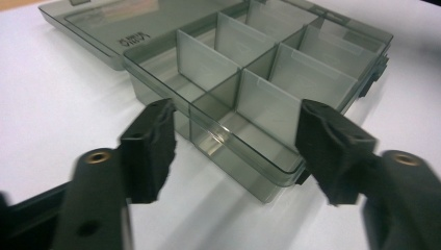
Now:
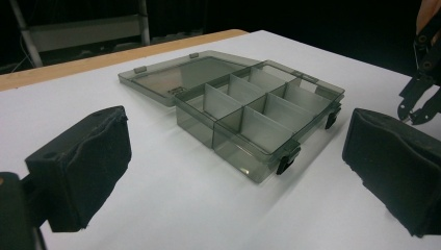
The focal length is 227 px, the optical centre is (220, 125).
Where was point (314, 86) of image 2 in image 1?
[343, 30]
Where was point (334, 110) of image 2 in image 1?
[377, 69]
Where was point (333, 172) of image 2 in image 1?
hidden
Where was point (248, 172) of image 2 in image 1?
[248, 185]
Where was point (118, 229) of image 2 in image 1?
out of view
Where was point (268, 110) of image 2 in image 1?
[278, 71]
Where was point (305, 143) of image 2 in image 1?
hidden
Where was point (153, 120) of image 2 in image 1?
[99, 92]
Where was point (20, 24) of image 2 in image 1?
out of view
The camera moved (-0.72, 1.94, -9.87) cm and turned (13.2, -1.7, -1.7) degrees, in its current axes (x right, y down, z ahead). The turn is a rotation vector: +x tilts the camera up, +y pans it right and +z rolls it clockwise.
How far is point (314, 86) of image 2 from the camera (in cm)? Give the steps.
Same point in image 1: (343, 30)
Lens distortion: small
Corrected for the turn = (343, 30) rotated by (-13.2, 1.7, 1.7) degrees = (346, 89)
Shift in x = 346 − 314 = 32 px
Pixels from centre = 346 − 220 = 126 px
Depth = (focal length × move right − pixels from centre × move ahead) ÷ shift = (227 × (-0.72) − 126 × (-9.87)) ÷ 32 = (-163.44 − (-1243.62)) ÷ 32 = 1080.18 ÷ 32 = 33.8 cm
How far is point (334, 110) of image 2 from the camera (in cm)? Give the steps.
Same point in image 1: (377, 69)
Lens distortion: small
Corrected for the turn = (377, 69) rotated by (-13.2, 1.7, 1.7) degrees = (384, 126)
Shift in x = 384 − 334 = 50 px
Pixels from centre = 384 − 220 = 164 px
Depth = (focal length × move right − pixels from centre × move ahead) ÷ shift = (227 × (-0.72) − 164 × (-9.87)) ÷ 50 = (-163.44 − (-1618.68)) ÷ 50 = 1455.24 ÷ 50 = 29.1 cm
